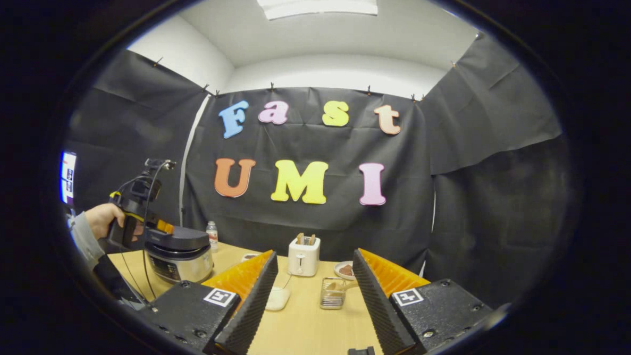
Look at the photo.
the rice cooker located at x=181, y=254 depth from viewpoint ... 0.331 m.
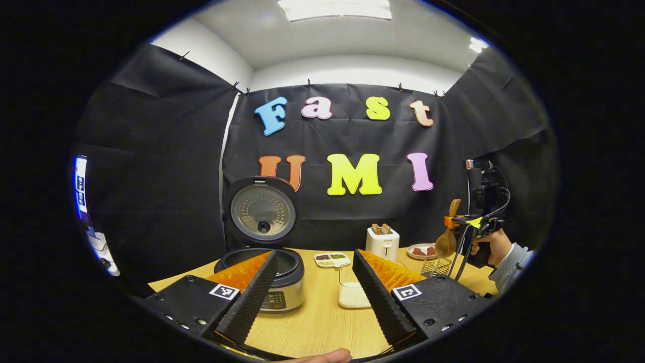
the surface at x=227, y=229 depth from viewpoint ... 0.951 m.
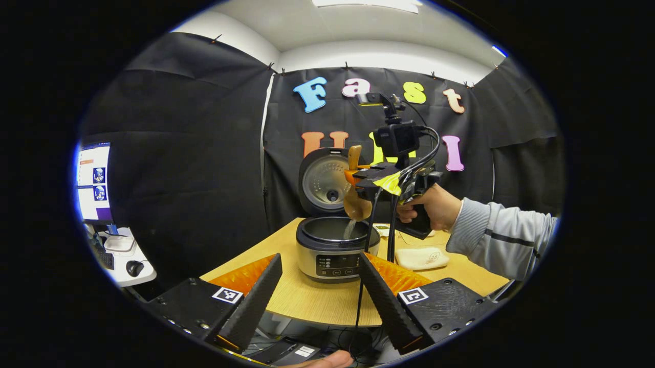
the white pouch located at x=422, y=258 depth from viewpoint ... 0.428 m.
